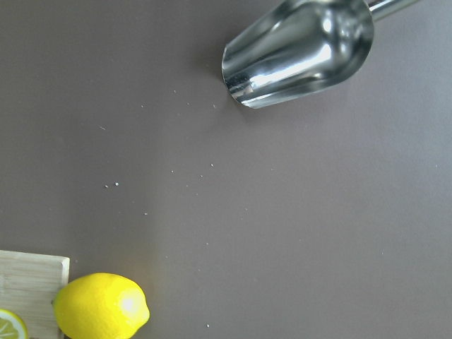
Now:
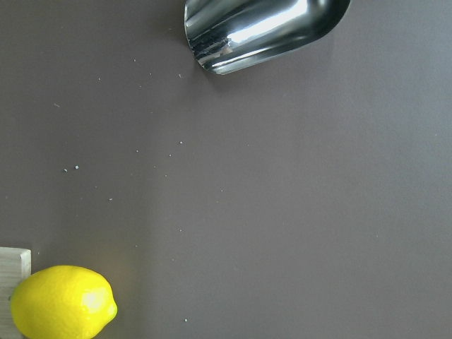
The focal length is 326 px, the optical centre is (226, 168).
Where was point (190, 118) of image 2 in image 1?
[221, 144]
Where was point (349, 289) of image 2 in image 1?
[356, 302]
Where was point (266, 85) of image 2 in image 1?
[290, 117]
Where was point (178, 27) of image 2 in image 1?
[214, 63]
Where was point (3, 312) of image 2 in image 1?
[41, 314]
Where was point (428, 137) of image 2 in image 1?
[429, 169]
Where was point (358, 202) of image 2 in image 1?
[366, 224]
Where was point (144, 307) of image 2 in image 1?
[170, 313]
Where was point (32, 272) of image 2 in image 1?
[71, 279]
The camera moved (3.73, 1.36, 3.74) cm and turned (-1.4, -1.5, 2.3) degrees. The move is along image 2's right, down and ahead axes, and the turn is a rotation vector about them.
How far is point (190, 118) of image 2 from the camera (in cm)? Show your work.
In image 1: (221, 144)
Lens distortion: small
Corrected for the turn = (221, 144) rotated by (1.4, 1.5, -2.3) degrees = (228, 136)
Parallax in x = 228 - 190 = 38 px
Pixels from centre = 228 - 226 = 2 px
Depth = (focal length * move right - pixels from centre * move ahead) / parallax = (326 * 3.73 - 2 * 3.74) / 38 = (1215.98 - 7.48) / 38 = 1208.5 / 38 = 31.8 cm
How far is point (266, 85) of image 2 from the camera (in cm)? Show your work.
In image 1: (290, 117)
Lens distortion: small
Corrected for the turn = (290, 117) rotated by (1.4, 1.5, -2.3) degrees = (297, 106)
Parallax in x = 297 - 266 = 31 px
Pixels from centre = 297 - 226 = 71 px
Depth = (focal length * move right - pixels from centre * move ahead) / parallax = (326 * 3.73 - 71 * 3.74) / 31 = (1215.98 - 265.54) / 31 = 950.44 / 31 = 30.7 cm
